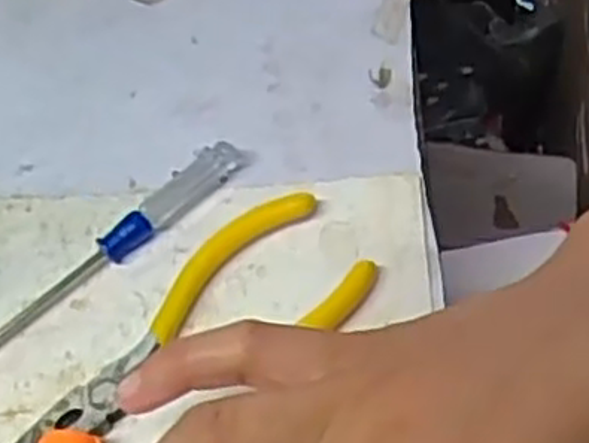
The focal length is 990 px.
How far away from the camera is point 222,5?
385mm

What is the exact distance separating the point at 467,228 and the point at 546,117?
0.28 m

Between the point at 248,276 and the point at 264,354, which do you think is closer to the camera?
the point at 264,354

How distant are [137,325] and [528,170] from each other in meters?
0.50

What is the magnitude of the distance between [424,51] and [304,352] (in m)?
0.70

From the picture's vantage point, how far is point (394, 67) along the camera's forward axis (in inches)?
14.29

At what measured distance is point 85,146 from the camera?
0.35 metres

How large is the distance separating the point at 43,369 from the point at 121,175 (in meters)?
0.07

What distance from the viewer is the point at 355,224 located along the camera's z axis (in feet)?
1.08

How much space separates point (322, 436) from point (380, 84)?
0.16m

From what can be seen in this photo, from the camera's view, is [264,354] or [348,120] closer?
[264,354]

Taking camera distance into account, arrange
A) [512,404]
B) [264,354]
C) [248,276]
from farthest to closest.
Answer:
[248,276], [264,354], [512,404]

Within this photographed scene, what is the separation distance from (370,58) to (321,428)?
0.576 ft

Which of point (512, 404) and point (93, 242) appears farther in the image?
point (93, 242)

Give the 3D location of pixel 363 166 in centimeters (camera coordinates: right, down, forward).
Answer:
(2.4, -1.9, 34.2)

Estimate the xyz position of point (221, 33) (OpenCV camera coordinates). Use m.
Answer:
(-0.027, -0.071, 0.377)

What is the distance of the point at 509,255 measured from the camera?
445mm

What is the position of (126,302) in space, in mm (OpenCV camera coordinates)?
(-52, 25, 323)

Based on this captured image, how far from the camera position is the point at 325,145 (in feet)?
1.15

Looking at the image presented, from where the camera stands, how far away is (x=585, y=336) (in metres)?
0.23

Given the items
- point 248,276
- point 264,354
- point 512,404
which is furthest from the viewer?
point 248,276

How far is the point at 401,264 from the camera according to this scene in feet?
1.05

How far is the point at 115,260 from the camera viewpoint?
32.8cm
